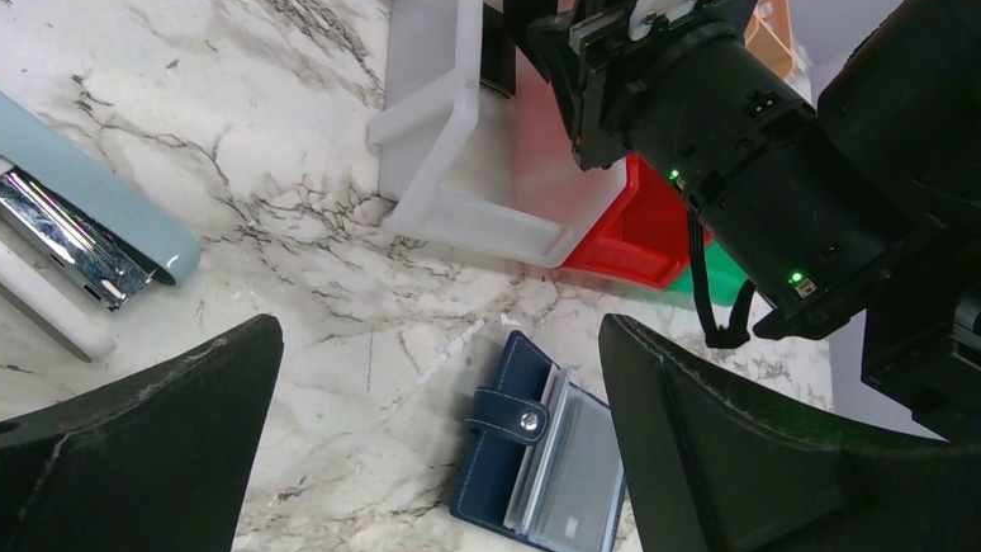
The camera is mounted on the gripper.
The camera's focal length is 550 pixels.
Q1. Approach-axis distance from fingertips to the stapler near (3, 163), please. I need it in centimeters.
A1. 4.9 cm

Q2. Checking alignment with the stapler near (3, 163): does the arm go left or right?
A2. left

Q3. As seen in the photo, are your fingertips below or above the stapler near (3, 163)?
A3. below

